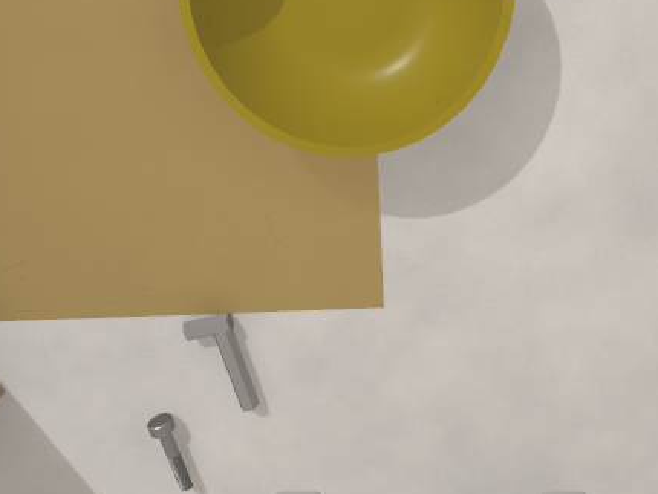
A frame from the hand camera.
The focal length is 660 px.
Looking at this photo, is the surface at x=495, y=9 or the hex key near x=228, y=354 farther from where the picture was taken?
the hex key near x=228, y=354
What distance separates the surface at x=622, y=314 from the camera?
9.1 inches
how far is the hex key near x=228, y=354 from the bolt near x=164, y=432 in real life
1.6 inches
The surface at x=358, y=204 from the surface at x=475, y=367, distance?
3.1 inches
What's the camera's distance to the bolt near x=164, y=432?
9.9 inches
Quick sanity check: the surface at x=475, y=367 more than 20 inches out from the camera? Return a boolean.
false
